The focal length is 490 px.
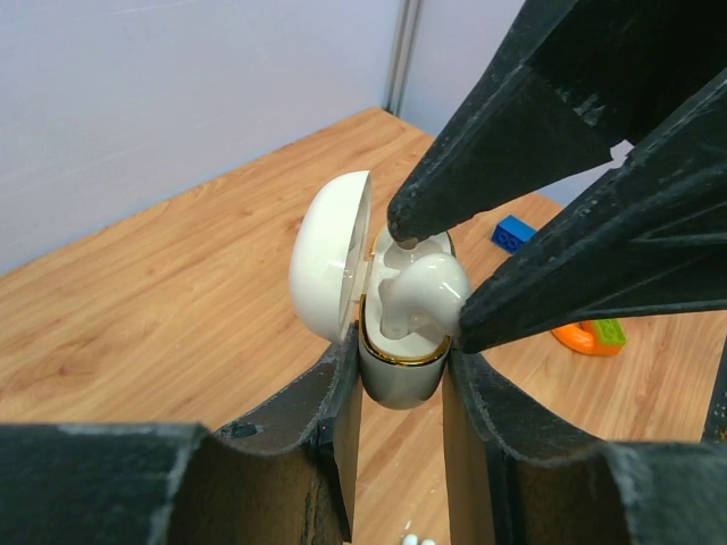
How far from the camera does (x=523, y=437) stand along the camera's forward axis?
0.227ft

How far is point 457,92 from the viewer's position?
0.89 metres

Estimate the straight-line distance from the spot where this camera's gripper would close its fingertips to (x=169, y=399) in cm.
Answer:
39.8

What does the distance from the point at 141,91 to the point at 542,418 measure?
24.13 inches

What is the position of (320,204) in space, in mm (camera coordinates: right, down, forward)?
(-10, -16, 117)

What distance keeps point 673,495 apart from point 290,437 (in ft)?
0.17

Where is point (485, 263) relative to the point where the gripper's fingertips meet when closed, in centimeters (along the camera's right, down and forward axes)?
(15.8, -3.1, 52.5)

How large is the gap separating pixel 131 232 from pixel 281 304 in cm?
21.4

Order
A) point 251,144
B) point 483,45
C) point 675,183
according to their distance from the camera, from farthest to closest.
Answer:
1. point 483,45
2. point 251,144
3. point 675,183

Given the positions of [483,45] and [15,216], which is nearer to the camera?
[15,216]

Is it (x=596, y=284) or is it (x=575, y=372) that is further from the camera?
(x=575, y=372)

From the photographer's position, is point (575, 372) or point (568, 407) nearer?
point (568, 407)

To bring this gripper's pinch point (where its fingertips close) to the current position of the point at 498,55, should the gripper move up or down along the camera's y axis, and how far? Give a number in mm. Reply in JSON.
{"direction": "up", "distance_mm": 64}

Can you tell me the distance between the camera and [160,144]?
2.069 ft

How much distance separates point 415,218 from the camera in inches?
4.41

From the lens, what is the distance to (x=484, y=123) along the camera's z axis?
10.1 centimetres

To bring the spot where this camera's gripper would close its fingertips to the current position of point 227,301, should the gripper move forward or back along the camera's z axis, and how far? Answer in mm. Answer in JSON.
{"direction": "forward", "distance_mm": 424}

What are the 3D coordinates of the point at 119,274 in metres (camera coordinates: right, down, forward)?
(-0.273, 0.002, 0.580)

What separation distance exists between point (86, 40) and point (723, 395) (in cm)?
81.3

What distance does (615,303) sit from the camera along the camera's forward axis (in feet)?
0.34

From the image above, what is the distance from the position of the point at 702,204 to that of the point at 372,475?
1.375 ft

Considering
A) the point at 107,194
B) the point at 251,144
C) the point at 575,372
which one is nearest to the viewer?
the point at 575,372

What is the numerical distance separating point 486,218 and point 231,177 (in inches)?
15.15

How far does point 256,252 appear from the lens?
2.073 feet

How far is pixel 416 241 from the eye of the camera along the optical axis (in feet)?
0.39

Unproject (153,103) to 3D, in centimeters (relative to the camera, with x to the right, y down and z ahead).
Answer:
(-24.2, -19.6, 59.5)

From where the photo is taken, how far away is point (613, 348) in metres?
0.57
